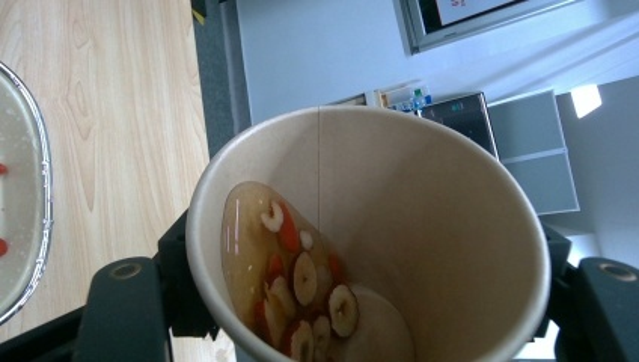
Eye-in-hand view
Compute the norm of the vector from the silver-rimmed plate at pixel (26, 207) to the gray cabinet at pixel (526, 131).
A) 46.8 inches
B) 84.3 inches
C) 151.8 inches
B
